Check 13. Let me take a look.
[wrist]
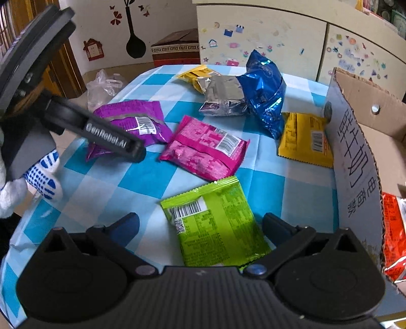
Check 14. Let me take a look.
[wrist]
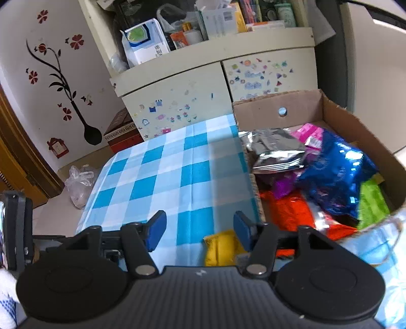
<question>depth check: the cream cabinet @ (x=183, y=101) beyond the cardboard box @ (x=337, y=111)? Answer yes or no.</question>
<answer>yes</answer>
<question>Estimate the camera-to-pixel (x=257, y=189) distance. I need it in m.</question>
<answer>0.180</answer>
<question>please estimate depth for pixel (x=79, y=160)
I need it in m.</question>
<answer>1.084</answer>
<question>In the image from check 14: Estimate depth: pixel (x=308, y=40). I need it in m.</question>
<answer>0.337</answer>
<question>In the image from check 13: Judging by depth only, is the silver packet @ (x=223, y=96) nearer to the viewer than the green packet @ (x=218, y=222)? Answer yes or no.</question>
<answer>no</answer>
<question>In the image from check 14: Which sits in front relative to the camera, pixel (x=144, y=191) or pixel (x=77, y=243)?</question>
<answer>pixel (x=77, y=243)</answer>
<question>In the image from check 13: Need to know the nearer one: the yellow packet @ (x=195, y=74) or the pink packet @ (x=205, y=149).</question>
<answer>pink packet</answer>
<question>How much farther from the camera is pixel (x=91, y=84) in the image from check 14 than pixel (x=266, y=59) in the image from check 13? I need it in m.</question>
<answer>0.619</answer>
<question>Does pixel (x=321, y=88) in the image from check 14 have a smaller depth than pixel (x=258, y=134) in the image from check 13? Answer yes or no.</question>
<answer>no</answer>
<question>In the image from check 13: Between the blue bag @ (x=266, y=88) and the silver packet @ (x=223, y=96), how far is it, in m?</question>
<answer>0.070</answer>
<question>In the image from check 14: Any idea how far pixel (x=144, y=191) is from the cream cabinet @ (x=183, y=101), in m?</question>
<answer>0.241</answer>
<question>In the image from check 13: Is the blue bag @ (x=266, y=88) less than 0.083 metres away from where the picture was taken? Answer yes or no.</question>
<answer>no</answer>
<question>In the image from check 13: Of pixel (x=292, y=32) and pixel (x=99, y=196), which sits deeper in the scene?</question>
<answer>pixel (x=292, y=32)</answer>
